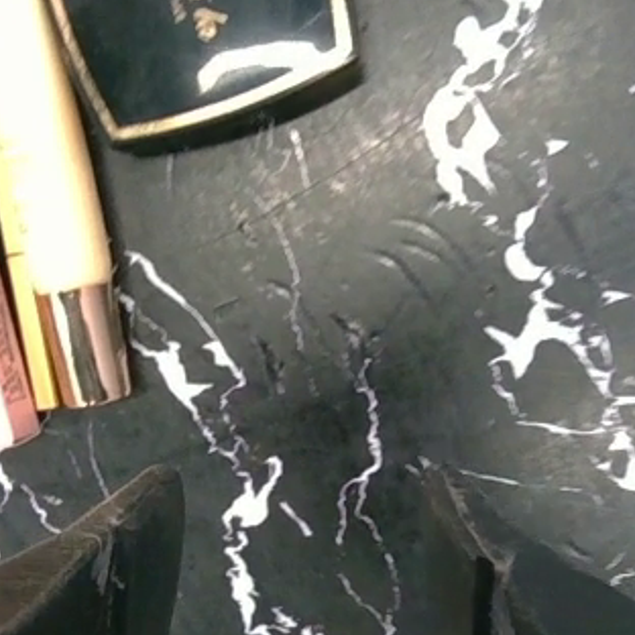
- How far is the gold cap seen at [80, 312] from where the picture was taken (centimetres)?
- 21.1 cm
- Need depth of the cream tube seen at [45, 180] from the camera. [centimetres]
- 20.5 cm
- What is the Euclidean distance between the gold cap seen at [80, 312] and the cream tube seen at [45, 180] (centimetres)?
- 3.2 cm
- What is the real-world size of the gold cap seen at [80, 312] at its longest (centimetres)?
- 2.8 cm
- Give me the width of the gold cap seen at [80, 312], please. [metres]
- 0.017 m
